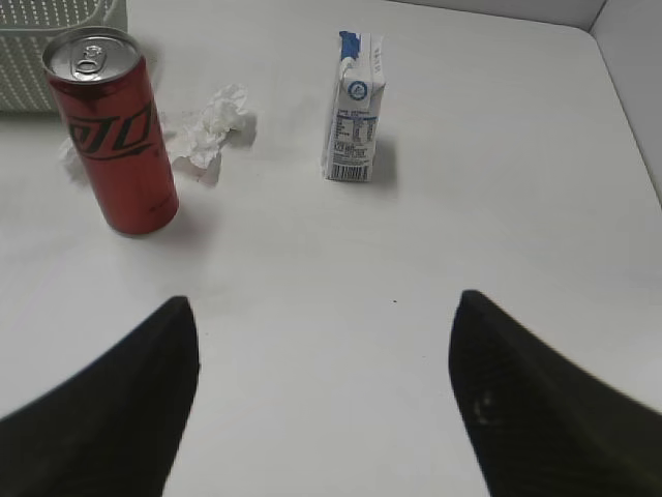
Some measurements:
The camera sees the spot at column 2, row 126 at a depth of 44.0 centimetres.
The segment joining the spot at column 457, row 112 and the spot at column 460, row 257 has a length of 18.4 centimetres.
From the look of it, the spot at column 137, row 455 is 8.6 centimetres from the camera.
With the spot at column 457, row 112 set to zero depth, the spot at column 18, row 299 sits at -17.5 centimetres.
